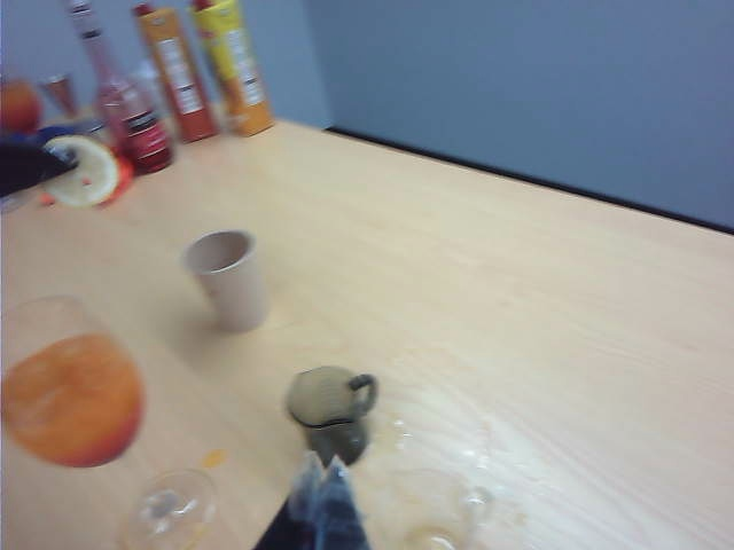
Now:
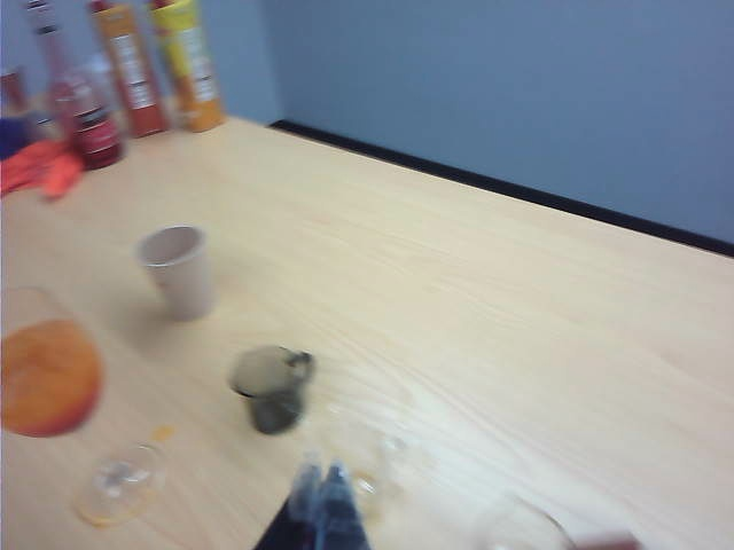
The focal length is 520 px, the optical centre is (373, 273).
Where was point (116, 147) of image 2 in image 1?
[166, 151]
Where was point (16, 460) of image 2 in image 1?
[58, 484]
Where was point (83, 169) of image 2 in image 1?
[133, 174]
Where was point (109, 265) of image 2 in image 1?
[158, 272]
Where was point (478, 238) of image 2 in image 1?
[555, 244]
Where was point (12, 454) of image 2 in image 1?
[53, 477]
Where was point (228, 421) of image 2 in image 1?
[284, 447]
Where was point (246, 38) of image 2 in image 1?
[293, 43]
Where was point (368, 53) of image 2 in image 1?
[417, 54]
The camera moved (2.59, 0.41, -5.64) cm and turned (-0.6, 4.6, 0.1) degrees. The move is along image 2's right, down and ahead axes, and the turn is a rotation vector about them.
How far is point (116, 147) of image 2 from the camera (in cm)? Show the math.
Same point in image 1: (166, 151)
Lens distortion: small
With the camera's turn undone = (166, 151) rotated by (0.6, -4.6, -0.1) degrees = (115, 141)
Shift in y = 141 - 147 = -6 px, too small to triangulate
Depth: about 96.5 cm
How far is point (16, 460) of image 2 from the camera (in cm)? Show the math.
Same point in image 1: (58, 484)
Lens distortion: small
With the camera's turn undone = (58, 484) rotated by (0.6, -4.6, -0.1) degrees = (0, 490)
Shift in y = 490 - 460 = 30 px
Pixels from centre = 490 - 273 = 217 px
Depth = (focal length * move down - pixels from centre * move ahead) / shift = (520 * 0.41 - 217 * (-5.64)) / 30 = (213.2 - (-1223.88)) / 30 = 1437.08 / 30 = 47.9 cm
